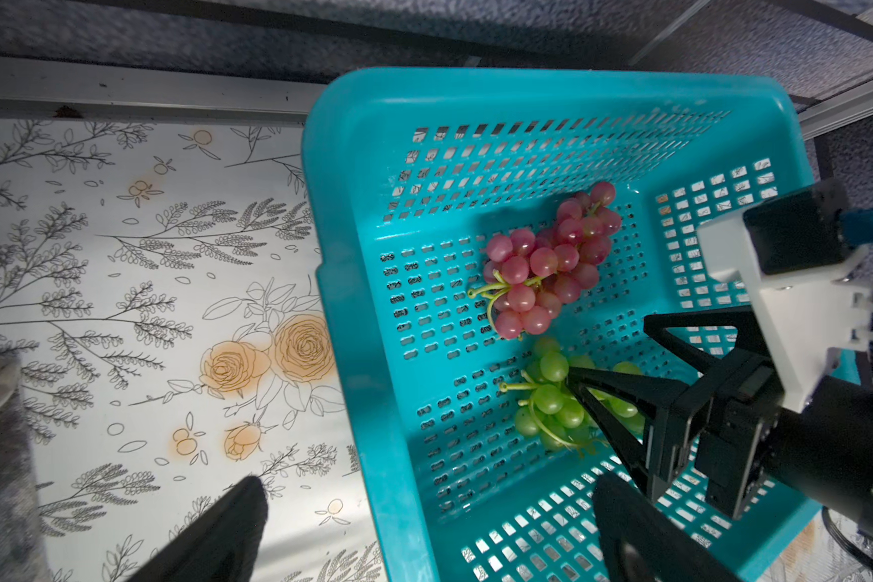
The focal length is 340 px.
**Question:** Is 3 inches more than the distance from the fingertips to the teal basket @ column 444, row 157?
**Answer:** Nope

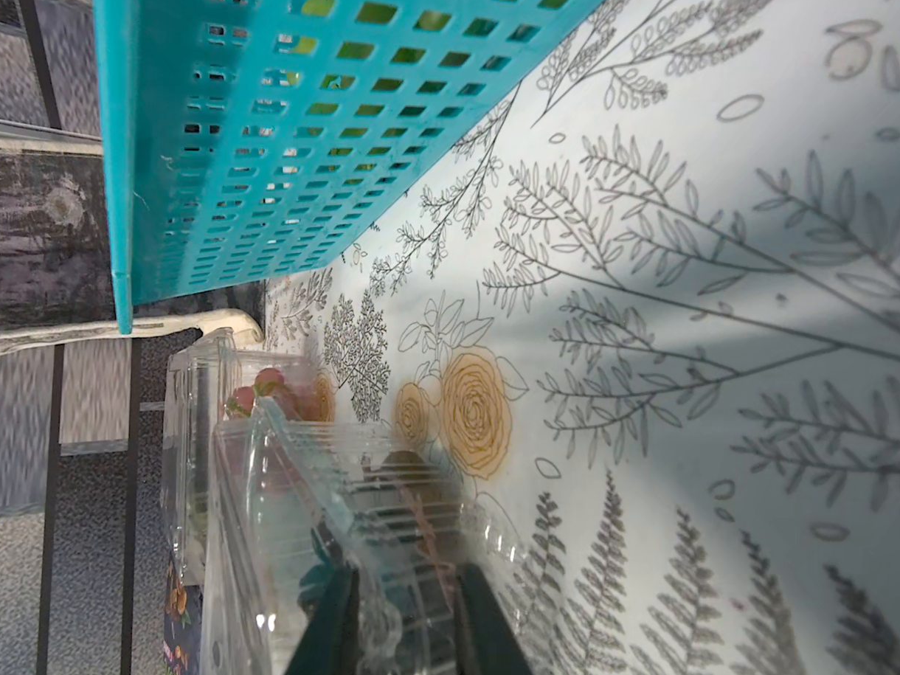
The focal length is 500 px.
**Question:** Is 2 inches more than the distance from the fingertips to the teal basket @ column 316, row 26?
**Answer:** Nope

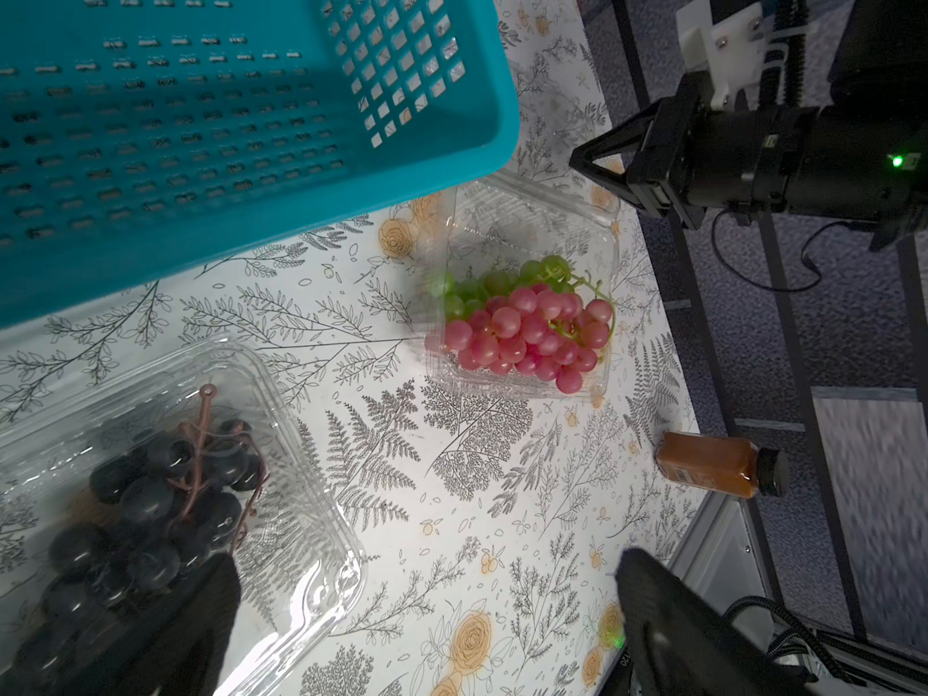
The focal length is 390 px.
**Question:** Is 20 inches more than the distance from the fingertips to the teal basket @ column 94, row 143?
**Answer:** Yep

